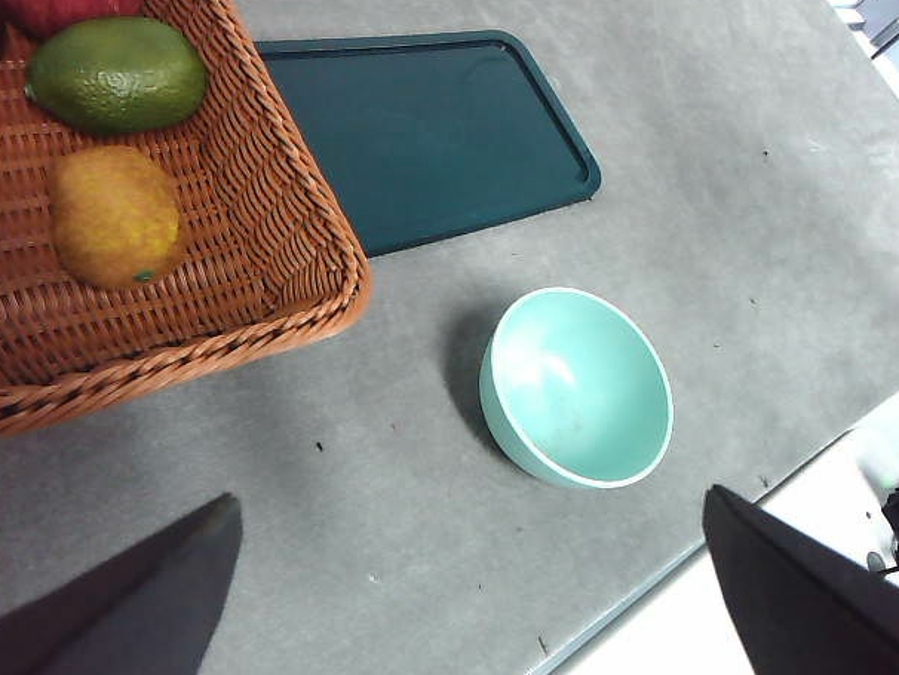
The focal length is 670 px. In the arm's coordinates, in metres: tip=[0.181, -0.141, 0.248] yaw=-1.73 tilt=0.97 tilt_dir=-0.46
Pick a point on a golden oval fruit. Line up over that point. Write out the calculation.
Golden oval fruit: at (114, 217)
Spot straight below the gripper: (277, 661)
Offset right in the picture ≈ -0.106 m
Offset up in the picture ≈ 0.165 m
Picture right, in the arm's axes = (cos(yaw), sin(yaw)) = (cos(-1.73), sin(-1.73)) = (-0.159, -0.987)
Picture up, in the arm's axes = (-sin(yaw), cos(yaw)) = (0.987, -0.159)
Move = offset right * picture right + offset up * picture up = -0.106 * (-0.159, -0.987) + 0.165 * (0.987, -0.159) = (0.180, 0.078) m
New position = tip + move = (0.181, -0.141) + (0.180, 0.078) = (0.361, -0.063) m
Length of the move = sqrt(0.180^2 + 0.078^2) = 0.196 m
Lined up already (within 0.02 m)? 0.196 >= 0.02, so no
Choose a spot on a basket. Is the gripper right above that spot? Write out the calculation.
Basket: at (242, 309)
Spot straight below the gripper: (277, 661)
Offset right in the picture ≈ -0.047 m
Offset up in the picture ≈ 0.165 m
Picture right, in the arm's axes = (cos(yaw), sin(yaw)) = (cos(-1.73), sin(-1.73)) = (-0.159, -0.987)
Picture up, in the arm's axes = (-sin(yaw), cos(yaw)) = (0.987, -0.159)
Move = offset right * picture right + offset up * picture up = -0.047 * (-0.159, -0.987) + 0.165 * (0.987, -0.159) = (0.170, 0.020) m
New position = tip + move = (0.181, -0.141) + (0.170, 0.020) = (0.351, -0.121) m
Length of the move = sqrt(0.170^2 + 0.020^2) = 0.171 m
Lined up (within 0.02 m)? 0.171 >= 0.02, so no
